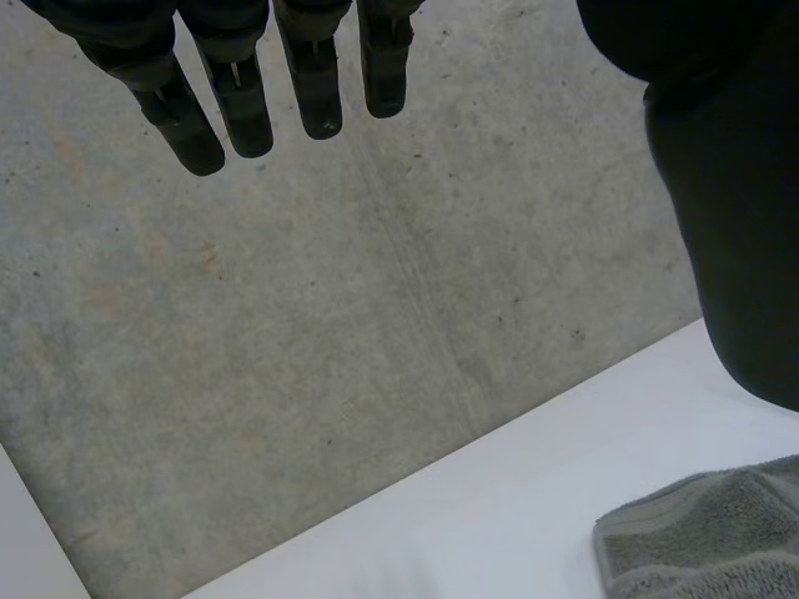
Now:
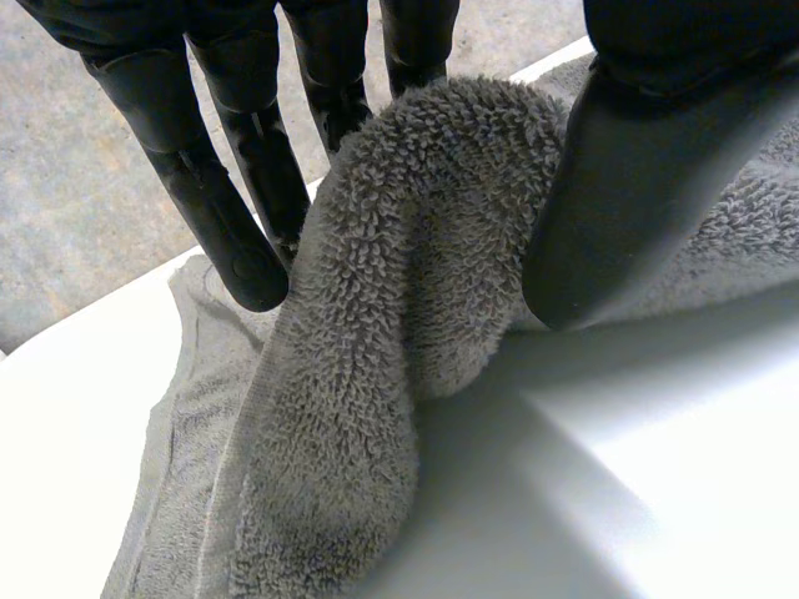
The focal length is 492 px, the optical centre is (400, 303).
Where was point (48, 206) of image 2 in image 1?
[185, 490]
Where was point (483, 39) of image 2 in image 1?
[596, 328]
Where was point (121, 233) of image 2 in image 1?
[244, 515]
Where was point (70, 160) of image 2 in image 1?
[213, 449]
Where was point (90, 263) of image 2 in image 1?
[210, 544]
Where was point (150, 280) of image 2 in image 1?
[265, 573]
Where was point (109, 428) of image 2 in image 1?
out of view
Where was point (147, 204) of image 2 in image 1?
[272, 487]
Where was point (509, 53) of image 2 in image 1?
[622, 338]
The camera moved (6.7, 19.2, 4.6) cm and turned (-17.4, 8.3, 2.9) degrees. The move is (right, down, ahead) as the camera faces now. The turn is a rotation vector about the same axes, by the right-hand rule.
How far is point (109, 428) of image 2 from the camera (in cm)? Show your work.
Same point in image 1: out of view, so can't triangulate
Depth ≈ 34.1 cm
